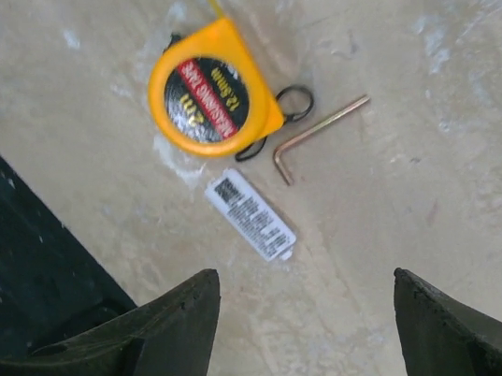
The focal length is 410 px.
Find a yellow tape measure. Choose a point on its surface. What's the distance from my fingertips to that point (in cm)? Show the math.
Where the fingertips would meet: at (307, 277), depth ≈ 14.8 cm
Yellow tape measure: at (215, 108), depth ≈ 19.1 cm
Forward = object depth − fingertip depth = 19.1 − 14.8 = 4.3 cm
Right of the fingertips ≈ -4.4 cm
Down from the fingertips ≈ -7.2 cm
Distance = √(forward² + right² + down²) = √(4.3² + (-4.4)² + (-7.2)²) = 9.5 cm
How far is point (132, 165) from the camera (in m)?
0.221
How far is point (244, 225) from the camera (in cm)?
23.3
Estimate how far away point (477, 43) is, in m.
0.206
